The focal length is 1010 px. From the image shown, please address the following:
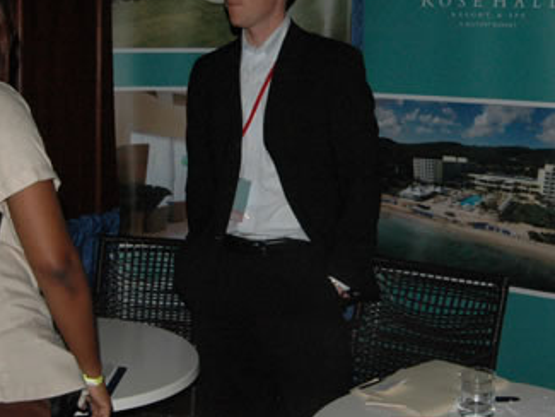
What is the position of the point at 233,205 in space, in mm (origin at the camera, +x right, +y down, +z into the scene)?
(-127, -8, 2894)

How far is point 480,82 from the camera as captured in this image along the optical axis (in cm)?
353

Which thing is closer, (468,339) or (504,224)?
(468,339)

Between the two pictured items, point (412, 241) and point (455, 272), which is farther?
point (412, 241)

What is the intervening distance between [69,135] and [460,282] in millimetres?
2938

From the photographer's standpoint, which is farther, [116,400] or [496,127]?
[496,127]

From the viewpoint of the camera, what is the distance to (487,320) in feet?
8.97

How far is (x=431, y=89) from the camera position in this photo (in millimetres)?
3612

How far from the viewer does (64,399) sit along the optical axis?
1.88 metres

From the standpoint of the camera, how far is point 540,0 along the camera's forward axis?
3.41 m

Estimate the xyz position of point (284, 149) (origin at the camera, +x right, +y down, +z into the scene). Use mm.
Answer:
(20, -166, 2823)

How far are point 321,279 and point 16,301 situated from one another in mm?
1177

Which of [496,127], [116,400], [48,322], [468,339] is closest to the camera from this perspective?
[48,322]

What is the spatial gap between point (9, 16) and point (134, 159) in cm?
215

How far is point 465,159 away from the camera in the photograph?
11.7 feet

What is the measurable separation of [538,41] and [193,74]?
1.22 metres

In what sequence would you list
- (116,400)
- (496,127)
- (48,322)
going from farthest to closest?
1. (496,127)
2. (116,400)
3. (48,322)

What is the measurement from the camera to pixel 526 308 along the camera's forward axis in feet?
11.5

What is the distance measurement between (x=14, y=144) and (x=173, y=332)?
4.88ft

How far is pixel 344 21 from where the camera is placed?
3.70m

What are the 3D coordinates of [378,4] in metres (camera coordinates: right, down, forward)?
(0.37, -0.75, 3.67)

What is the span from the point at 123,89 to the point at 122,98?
4 cm

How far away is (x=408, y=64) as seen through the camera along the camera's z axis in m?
3.64
